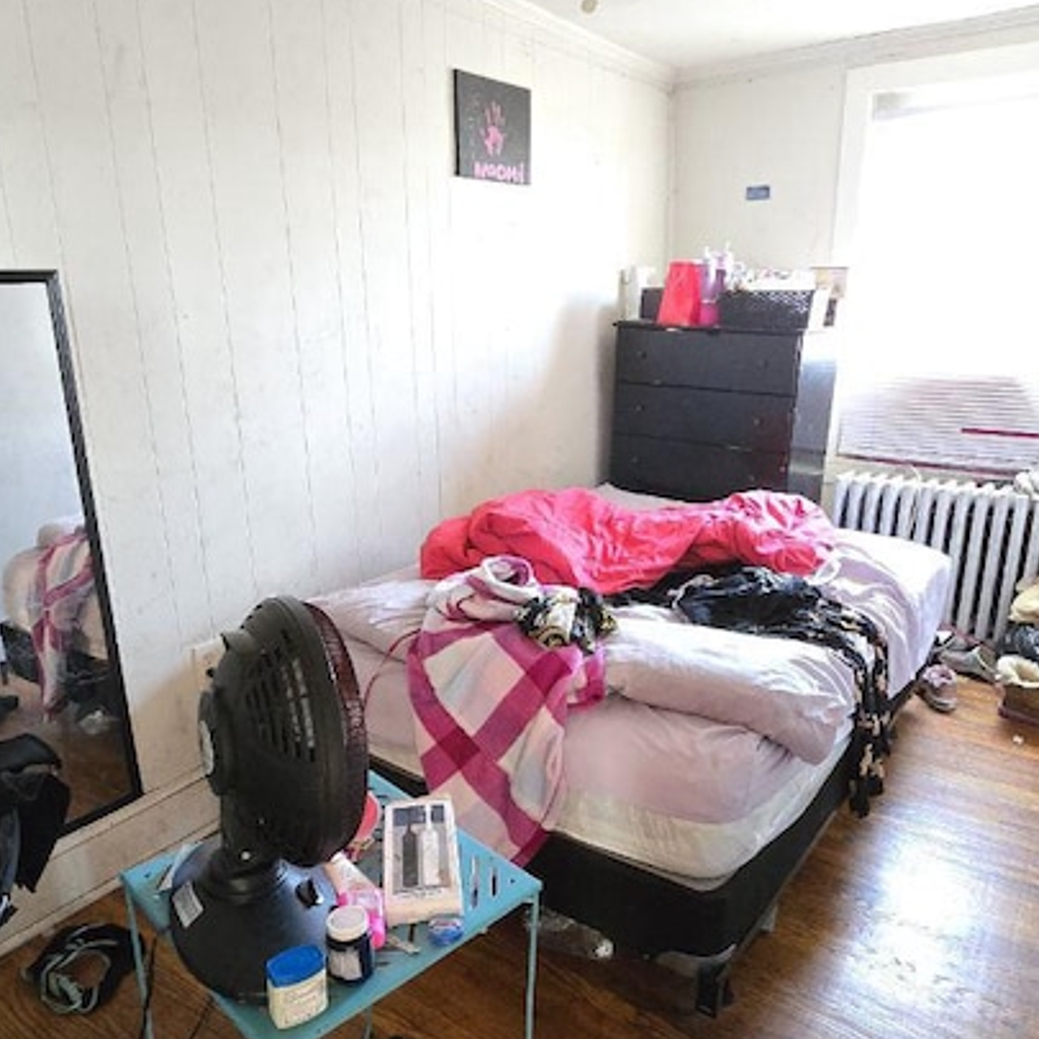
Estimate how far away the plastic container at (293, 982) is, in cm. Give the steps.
Opposite edges: (297, 946), (297, 1028)
True size ≈ 10.1 cm
Size in the image = 1028 - 946 = 82 px
Focal length ≈ 840 px
Depth = focal length × true size / size in the image = 840 × 10.1 / 82 = 103.5 cm
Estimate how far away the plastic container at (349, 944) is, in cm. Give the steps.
Opposite edges: (349, 904), (349, 984)
True size ≈ 10.7 cm
Size in the image = 984 - 904 = 80 px
Depth = focal length × true size / size in the image = 840 × 10.7 / 80 = 112.3 cm
